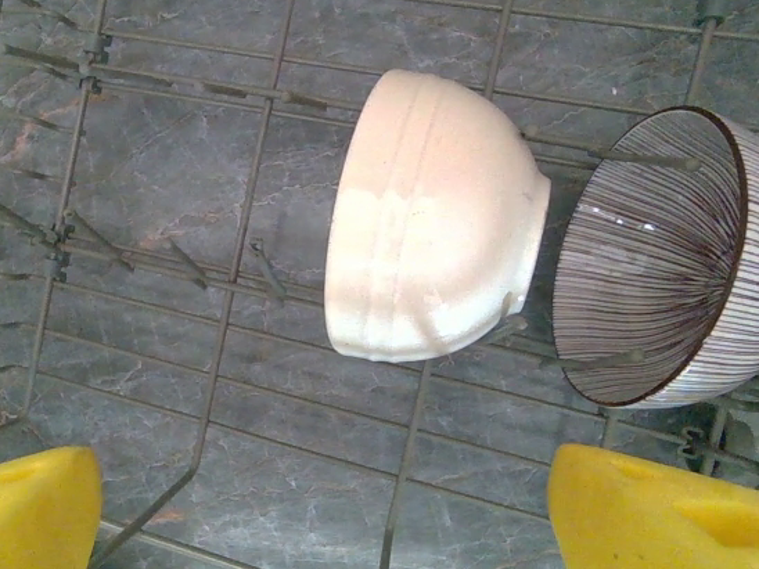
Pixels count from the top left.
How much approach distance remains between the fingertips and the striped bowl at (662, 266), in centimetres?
approximately 13.9 centimetres

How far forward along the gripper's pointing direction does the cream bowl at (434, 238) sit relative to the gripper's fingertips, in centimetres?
approximately 8.5 centimetres

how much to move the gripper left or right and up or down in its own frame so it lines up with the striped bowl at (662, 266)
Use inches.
right by 5.8 inches / down by 1.1 inches

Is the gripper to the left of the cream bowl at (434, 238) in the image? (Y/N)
Y

